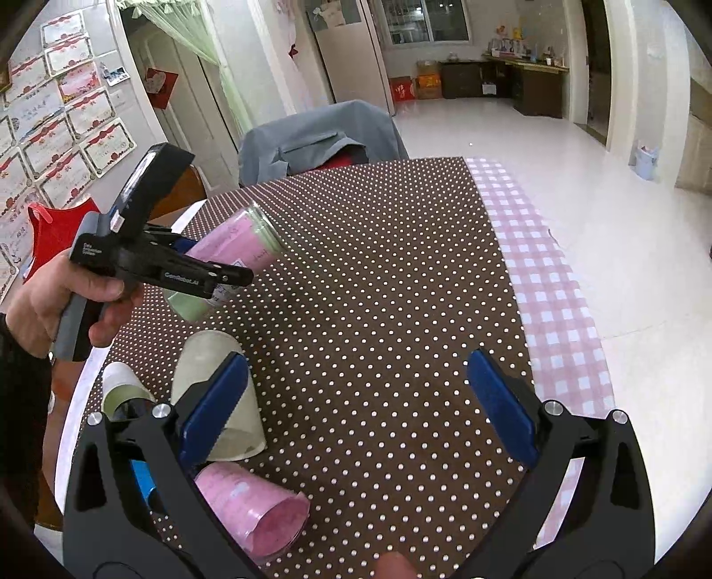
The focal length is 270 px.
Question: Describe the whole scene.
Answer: A table with a dotted cloth stands in a home with a shiny pale floor, and several cup-like containers lie at its left side. A hand at the left holds a black gripper that grasps one container, while another gripper's blue-padded jaws show in the foreground. Behind the table are a chair with a garment draped over it, a wall of certificates and a window.

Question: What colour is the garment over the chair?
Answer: The garment over the chair is grey.

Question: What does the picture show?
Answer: A hand-held gripper holds a pink and green container above a dotted tablecloth, with several other cup-like containers on the table.

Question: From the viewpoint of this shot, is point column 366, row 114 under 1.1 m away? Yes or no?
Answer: yes

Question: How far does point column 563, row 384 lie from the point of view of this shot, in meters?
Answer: approximately 0.164 m

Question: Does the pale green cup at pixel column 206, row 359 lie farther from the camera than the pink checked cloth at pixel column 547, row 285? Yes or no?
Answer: no

